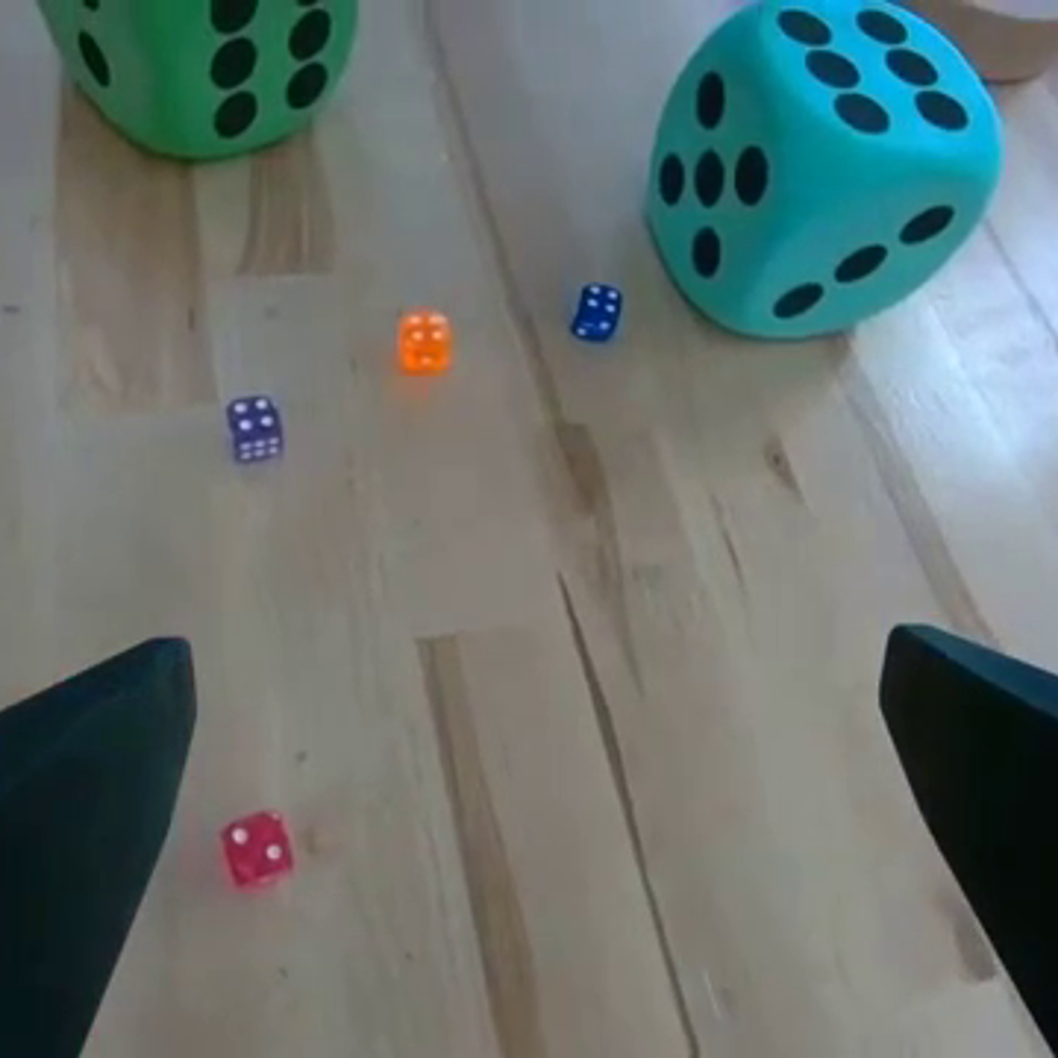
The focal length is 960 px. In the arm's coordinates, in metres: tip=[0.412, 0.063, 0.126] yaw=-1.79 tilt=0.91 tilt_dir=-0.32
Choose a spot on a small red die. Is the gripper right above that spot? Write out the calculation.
Small red die: pixel (257, 847)
Spot straight below the gripper: (439, 897)
Offset right in the picture ≈ -0.043 m
Offset up in the picture ≈ 0.007 m
Picture right, in the arm's axes = (cos(yaw), sin(yaw)) = (cos(-1.79), sin(-1.79)) = (-0.217, -0.976)
Picture up, in the arm's axes = (-sin(yaw), cos(yaw)) = (0.976, -0.217)
Move = offset right × picture right + offset up × picture up = -0.043 × (-0.217, -0.976) + 0.007 × (0.976, -0.217) = (0.016, 0.040) m
Target = tip + move = (0.412, 0.063) + (0.016, 0.040) = (0.428, 0.103) m
Length of the move = √(0.016² + 0.040²) = 0.043 m
Lined up (within 0.02 m)? 0.043 ≥ 0.02, so no
